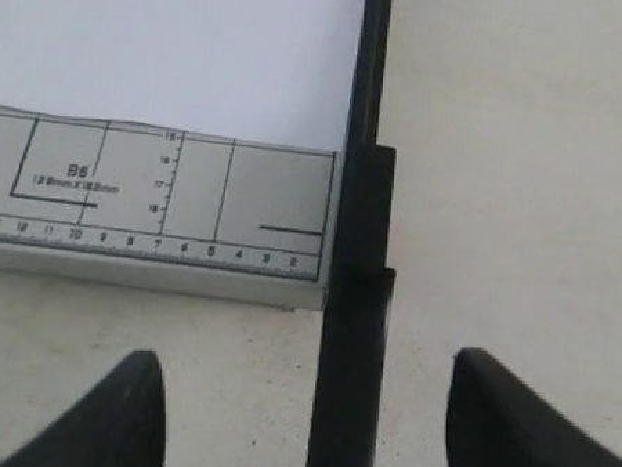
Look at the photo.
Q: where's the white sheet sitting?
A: It's on the grey board with the ruler markings, left of the black bar.
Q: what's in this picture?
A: A grey paper trimmer with printed ruler markings, a white sheet lying on it and a black arm along its edge sits on a pale surface, with two dark gripper fingers at the bottom.
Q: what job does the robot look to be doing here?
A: Probably using a paper cutter.
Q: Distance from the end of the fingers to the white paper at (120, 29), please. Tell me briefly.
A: Roughly 0.212 m.
